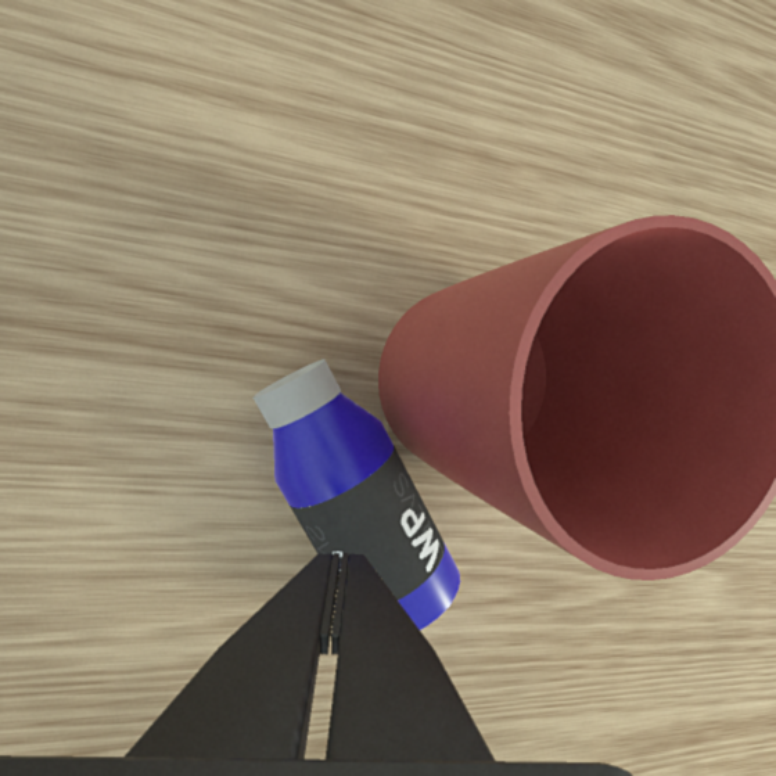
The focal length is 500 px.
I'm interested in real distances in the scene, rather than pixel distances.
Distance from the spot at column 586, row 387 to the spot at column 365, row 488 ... 107 mm
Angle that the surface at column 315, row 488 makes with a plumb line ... 59 deg
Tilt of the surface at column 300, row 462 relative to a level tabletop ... 43 deg
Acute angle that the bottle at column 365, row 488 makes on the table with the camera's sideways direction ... 62 deg
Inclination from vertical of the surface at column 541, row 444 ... 2 deg
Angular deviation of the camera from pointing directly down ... 17 deg
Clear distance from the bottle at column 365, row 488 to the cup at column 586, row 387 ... 6 mm
